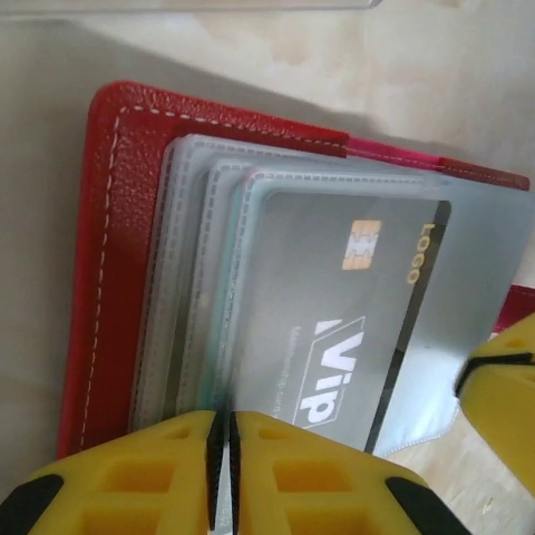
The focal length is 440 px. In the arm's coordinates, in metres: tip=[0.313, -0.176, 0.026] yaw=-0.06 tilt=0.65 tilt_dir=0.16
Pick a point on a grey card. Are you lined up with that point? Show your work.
Grey card: pixel (339, 334)
Where the gripper would land if lowered straight down: (223, 431)
Offset right in the picture ≈ 0.029 m
Offset up in the picture ≈ 0.017 m
Picture right, in the arm's axes = (cos(yaw), sin(yaw)) = (cos(-0.06), sin(-0.06)) = (0.998, -0.060)
Picture up, in the arm's axes = (-sin(yaw), cos(yaw)) = (0.060, 0.998)
Move = offset right · picture right + offset up · picture up = 0.029 · (0.998, -0.060) + 0.017 · (0.060, 0.998) = (0.030, 0.015) m
New position = tip + move = (0.313, -0.176) + (0.030, 0.015) = (0.343, -0.161) m
Length of the move = √(0.030² + 0.015²) = 0.034 m
Lined up (within 0.02 m)? 0.034 ≥ 0.02, so no
